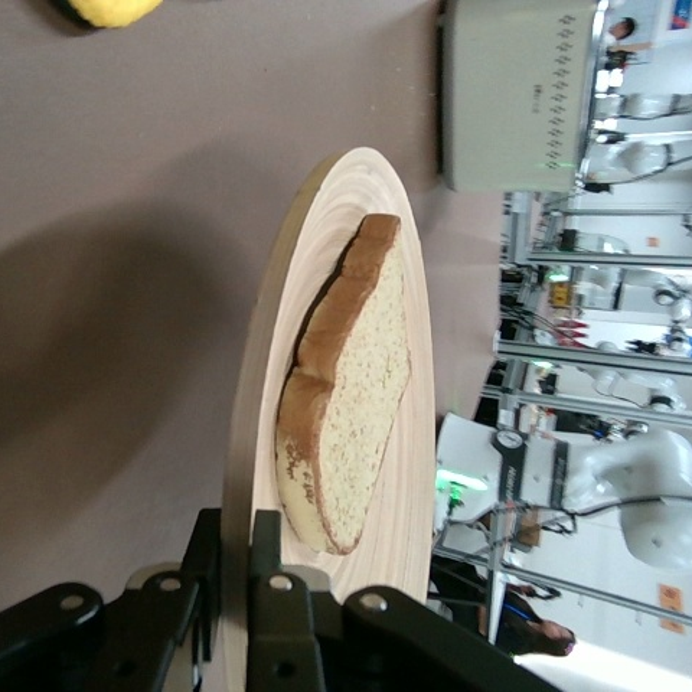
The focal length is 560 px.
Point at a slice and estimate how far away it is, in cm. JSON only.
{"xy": [349, 388], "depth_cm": 20.7}
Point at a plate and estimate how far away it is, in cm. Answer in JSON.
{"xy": [258, 431], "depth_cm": 14.8}
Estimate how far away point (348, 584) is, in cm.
26.3
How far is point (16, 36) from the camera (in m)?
0.203
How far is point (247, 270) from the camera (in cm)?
36.4
